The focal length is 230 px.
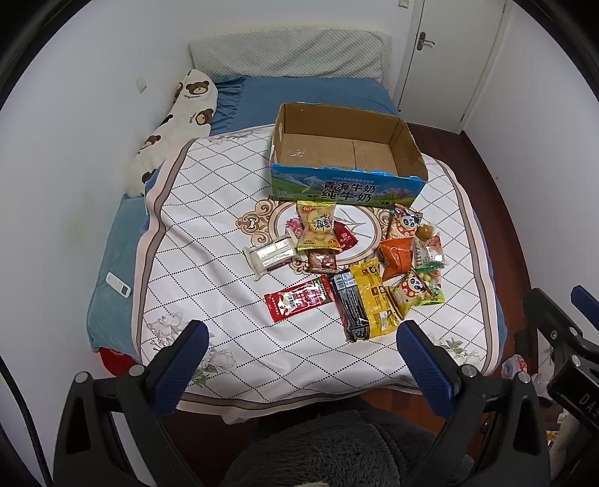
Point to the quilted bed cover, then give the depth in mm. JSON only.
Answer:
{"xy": [210, 232], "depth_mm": 430}

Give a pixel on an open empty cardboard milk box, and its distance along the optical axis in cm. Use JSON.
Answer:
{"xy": [339, 150], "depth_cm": 53.9}

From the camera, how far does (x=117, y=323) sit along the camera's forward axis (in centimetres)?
62.8

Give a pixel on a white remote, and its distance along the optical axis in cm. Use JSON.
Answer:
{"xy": [119, 285], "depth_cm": 67.6}

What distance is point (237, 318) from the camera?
0.388 metres

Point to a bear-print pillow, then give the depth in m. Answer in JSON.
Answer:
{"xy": [180, 116], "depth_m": 1.026}

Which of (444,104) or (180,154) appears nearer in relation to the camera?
(180,154)

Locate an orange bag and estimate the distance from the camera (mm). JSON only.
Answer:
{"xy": [397, 257], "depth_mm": 426}

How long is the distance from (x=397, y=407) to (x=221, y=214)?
1190 mm

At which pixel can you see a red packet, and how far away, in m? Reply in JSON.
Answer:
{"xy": [298, 302], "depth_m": 0.413}

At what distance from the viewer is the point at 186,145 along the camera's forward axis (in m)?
0.506

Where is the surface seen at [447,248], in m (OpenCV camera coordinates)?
(0.332, -0.006, 0.450)

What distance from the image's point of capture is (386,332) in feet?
1.241

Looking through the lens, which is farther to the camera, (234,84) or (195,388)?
(234,84)

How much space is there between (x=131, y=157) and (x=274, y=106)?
0.840 meters

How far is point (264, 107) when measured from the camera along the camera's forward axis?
1148 mm

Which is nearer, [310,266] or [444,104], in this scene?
[310,266]

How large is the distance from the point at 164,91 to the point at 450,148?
2360 millimetres

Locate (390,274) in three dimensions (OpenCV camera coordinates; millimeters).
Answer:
(176, 45, 434)

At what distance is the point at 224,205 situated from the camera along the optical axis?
45.4cm

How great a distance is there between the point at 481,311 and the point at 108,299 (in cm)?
117.3

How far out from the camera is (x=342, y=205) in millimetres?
473

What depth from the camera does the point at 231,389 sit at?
35.1 centimetres
